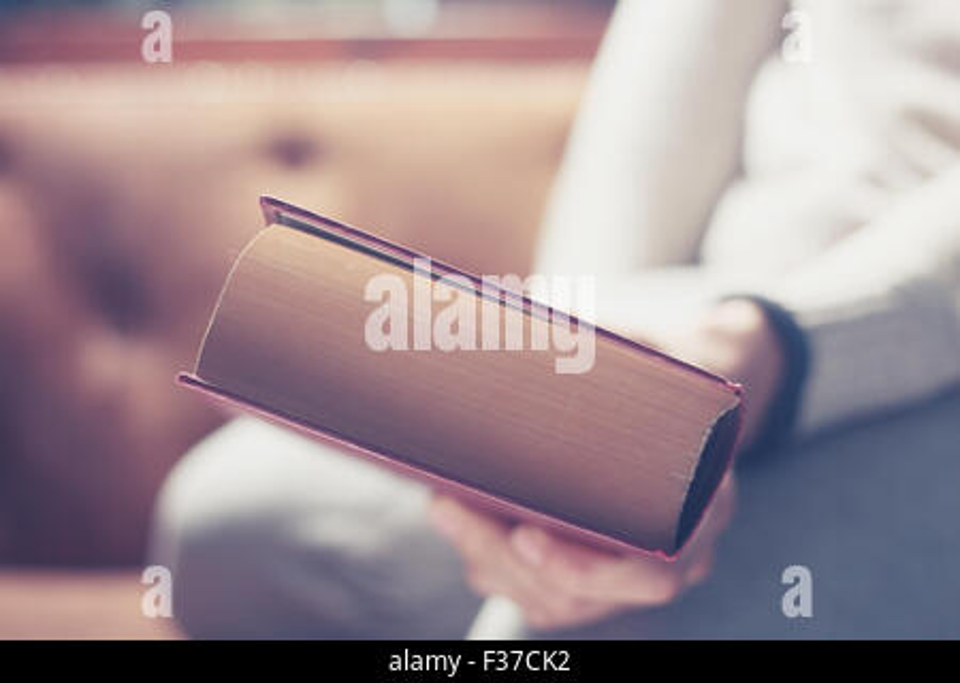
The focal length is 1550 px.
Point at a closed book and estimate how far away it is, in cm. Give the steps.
Position in the image: (470, 387)
Opposite edges: (222, 293), (717, 481)
Size in pixels = √((717 − 222)² + (481 − 293)²) = 529 px
Real size ≈ 13.5 cm
Depth = focal length × real size / size in pixels = 1550 × 13.5 / 529 = 39.6 cm
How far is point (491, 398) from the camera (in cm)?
39.5
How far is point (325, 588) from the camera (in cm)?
57.5
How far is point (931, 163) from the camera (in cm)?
50.7
